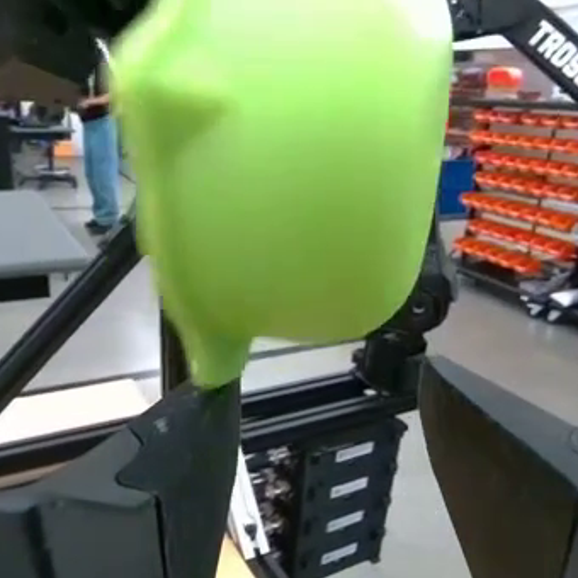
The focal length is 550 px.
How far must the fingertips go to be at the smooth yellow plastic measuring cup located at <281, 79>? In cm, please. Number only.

6.6

